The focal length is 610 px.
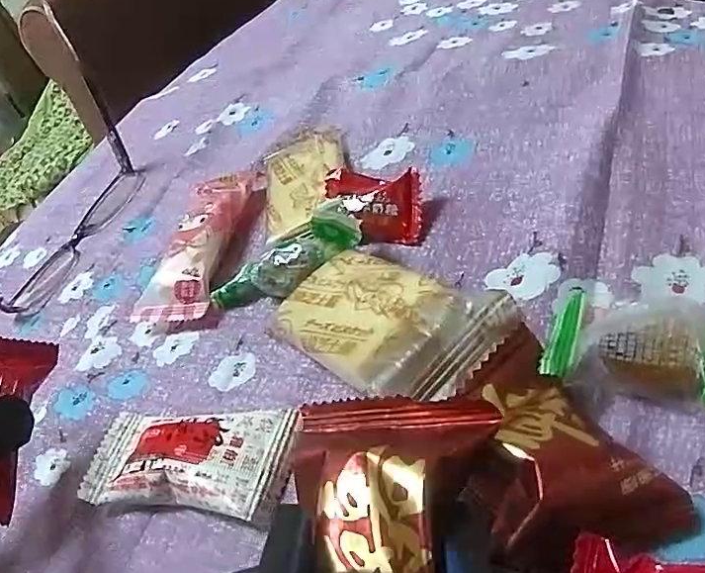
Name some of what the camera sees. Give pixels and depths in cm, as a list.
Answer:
- dark red foil packet (374, 548): 10.2 cm

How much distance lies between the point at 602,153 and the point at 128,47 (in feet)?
4.459

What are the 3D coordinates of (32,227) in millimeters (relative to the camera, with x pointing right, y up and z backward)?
(-243, 51, -418)

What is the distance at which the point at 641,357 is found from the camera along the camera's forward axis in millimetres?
133

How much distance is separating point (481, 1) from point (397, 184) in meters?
0.238

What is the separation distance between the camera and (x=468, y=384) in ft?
0.457

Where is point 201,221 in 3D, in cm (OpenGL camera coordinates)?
(-6.8, 3.0, -26.7)

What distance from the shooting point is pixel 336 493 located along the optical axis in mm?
111

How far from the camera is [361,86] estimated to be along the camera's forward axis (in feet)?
1.095

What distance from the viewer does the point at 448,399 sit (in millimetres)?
129

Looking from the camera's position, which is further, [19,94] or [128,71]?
[19,94]

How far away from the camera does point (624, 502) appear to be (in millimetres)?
110

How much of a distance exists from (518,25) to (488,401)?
0.277 meters

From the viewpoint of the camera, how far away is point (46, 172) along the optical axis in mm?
1755

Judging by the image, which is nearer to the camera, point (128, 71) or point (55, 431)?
point (55, 431)

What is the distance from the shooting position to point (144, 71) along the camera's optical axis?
4.421 ft

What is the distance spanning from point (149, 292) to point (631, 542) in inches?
8.24

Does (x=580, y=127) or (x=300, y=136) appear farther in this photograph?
(x=300, y=136)
